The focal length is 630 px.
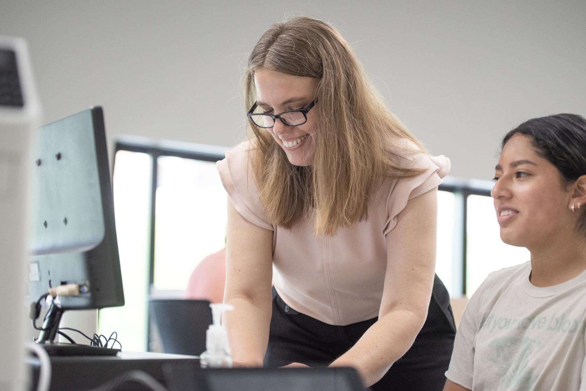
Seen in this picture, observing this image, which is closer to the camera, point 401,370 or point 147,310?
point 401,370

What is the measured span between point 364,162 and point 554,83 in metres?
5.38

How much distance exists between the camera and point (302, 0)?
16.7ft

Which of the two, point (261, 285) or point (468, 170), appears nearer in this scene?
point (261, 285)

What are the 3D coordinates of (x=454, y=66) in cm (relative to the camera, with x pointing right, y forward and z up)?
(146, 568, 117)

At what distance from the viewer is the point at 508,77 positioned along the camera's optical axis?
587 centimetres

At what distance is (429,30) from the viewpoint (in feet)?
18.5

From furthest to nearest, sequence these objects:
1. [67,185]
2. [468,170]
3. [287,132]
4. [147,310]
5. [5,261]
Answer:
[468,170], [147,310], [287,132], [67,185], [5,261]

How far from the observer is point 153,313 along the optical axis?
241 centimetres

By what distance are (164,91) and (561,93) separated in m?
3.83

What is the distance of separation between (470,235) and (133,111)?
3.42 metres

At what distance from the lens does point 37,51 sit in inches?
157

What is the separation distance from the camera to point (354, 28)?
5350 millimetres

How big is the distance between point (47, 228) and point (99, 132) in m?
0.26

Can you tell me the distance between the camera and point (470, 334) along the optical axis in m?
1.30

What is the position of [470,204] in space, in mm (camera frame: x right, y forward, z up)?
(1684, 5966, -81)

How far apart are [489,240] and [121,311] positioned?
3552 mm

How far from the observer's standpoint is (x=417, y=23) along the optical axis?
5595mm

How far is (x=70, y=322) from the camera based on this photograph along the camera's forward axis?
141 centimetres

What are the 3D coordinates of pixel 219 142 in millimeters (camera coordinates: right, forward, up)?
(-536, 4595, 384)

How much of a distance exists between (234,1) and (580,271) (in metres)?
4.08

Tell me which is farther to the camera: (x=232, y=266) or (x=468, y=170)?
(x=468, y=170)

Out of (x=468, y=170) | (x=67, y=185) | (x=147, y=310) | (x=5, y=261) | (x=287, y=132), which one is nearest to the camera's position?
(x=5, y=261)
